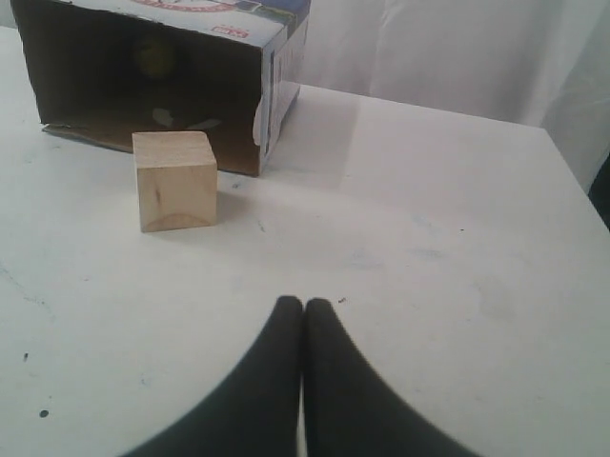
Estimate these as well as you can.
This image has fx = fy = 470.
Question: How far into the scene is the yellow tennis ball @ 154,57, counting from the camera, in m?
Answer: 0.610 metres.

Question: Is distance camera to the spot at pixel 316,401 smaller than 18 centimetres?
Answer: Yes.

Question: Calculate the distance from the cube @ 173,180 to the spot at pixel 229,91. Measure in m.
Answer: 0.303 metres.

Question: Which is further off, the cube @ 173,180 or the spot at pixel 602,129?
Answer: The spot at pixel 602,129.

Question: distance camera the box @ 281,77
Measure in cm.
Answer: 49.7 centimetres.

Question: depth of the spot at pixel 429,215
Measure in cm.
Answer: 45.9 centimetres.

